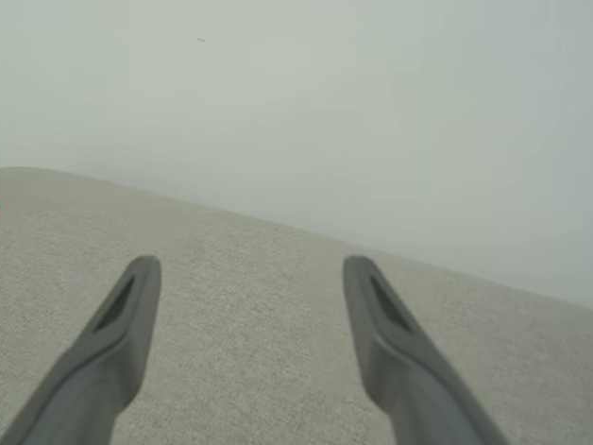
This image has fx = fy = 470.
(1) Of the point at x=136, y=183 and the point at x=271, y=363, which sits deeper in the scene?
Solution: The point at x=136, y=183, by depth.
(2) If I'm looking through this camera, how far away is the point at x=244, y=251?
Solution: Depth: 43.2 centimeters.
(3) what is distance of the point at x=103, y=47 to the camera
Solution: Roughly 69.8 centimeters.
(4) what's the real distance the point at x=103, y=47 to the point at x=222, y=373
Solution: ~60.5 centimeters
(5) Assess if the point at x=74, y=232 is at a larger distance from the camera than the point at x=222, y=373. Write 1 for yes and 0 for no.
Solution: 1
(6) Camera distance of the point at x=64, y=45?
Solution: I'd estimate 72.9 centimeters.
